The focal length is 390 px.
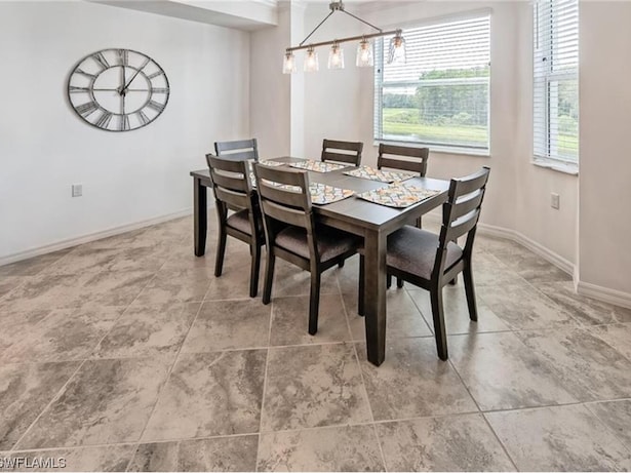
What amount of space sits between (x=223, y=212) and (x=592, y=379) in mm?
2380

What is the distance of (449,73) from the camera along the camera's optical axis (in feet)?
13.2

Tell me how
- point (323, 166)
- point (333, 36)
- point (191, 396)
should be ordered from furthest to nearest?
point (333, 36), point (323, 166), point (191, 396)

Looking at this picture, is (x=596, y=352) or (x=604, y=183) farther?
(x=604, y=183)

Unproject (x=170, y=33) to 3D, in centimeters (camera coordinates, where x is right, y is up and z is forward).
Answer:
(-154, 216, 415)

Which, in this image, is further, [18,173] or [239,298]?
[18,173]

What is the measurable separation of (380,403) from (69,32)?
12.7ft

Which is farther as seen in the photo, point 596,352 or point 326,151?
point 326,151

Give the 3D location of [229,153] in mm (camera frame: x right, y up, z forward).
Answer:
(-835, 806, 3776)

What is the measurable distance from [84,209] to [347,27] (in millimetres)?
3515

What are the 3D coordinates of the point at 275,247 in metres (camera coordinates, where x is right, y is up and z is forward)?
(-0.24, -0.07, 2.35)

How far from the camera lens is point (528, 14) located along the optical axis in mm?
3343

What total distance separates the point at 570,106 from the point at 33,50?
171 inches

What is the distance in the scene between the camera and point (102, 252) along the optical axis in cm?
352

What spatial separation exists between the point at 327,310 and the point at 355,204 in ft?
2.49

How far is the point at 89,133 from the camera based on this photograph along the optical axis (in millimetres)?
3706

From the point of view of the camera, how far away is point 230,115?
16.1ft

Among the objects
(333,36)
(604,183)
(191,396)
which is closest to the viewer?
(191,396)

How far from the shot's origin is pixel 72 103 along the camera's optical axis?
3511 mm

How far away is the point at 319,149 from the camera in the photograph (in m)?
4.94

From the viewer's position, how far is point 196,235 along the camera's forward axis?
3.35m

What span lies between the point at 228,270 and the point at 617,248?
8.85 ft

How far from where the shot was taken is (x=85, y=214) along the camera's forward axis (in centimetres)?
378
